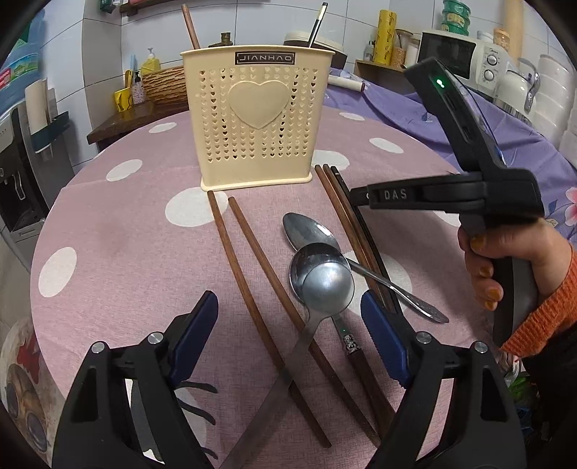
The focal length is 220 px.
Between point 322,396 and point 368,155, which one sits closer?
point 322,396

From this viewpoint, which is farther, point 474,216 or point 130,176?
point 130,176

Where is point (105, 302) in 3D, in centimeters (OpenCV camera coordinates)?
(-15.0, 5.7, 13.0)

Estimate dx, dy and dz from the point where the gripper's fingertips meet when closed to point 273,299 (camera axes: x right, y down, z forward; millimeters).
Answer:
(-10, 13, 22)

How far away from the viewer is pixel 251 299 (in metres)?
0.148

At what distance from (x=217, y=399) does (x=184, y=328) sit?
6.4 centimetres

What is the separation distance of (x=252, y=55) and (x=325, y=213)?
169mm

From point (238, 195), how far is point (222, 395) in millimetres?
194

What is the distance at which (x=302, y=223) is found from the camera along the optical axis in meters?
0.180

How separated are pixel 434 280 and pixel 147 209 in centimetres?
30.3

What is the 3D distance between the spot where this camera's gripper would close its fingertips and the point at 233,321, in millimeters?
45

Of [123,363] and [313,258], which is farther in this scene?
[313,258]

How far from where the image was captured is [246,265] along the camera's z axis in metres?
0.172

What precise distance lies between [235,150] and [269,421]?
235 millimetres

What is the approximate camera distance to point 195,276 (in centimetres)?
16.0

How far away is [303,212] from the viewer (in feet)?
0.731

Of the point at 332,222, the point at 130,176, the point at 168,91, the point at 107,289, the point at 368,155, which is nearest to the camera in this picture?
the point at 107,289

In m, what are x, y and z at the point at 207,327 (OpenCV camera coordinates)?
(-0.037, 0.043, 0.090)

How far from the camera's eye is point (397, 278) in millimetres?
170

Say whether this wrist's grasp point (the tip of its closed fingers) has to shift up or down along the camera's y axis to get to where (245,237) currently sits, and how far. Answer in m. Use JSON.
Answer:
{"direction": "up", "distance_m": 0.031}

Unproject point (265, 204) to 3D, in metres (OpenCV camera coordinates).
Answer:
(-0.023, -0.030, 0.227)

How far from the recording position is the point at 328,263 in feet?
0.477

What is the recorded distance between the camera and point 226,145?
0.211 m

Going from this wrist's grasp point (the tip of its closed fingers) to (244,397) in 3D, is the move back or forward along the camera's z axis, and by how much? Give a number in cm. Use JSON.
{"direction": "back", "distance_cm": 2.8}

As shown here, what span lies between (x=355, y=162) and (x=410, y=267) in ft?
0.642

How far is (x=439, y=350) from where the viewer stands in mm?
57

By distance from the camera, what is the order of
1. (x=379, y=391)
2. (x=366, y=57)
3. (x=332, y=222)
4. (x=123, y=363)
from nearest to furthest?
(x=123, y=363), (x=379, y=391), (x=332, y=222), (x=366, y=57)
